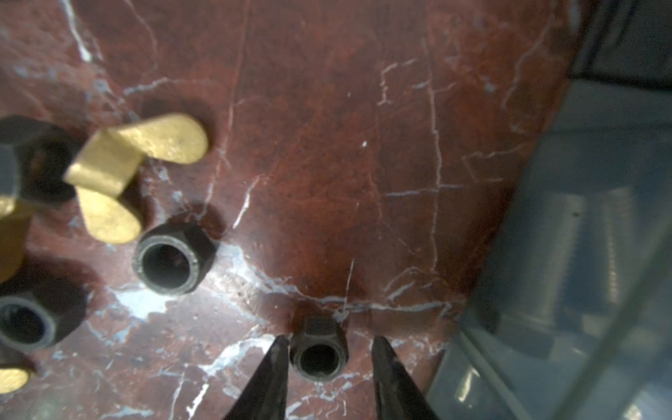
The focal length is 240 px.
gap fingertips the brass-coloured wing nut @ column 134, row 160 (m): 0.089
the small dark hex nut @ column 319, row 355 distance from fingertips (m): 0.006
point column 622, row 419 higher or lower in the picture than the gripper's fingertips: lower
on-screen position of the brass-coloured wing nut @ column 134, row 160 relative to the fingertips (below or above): above
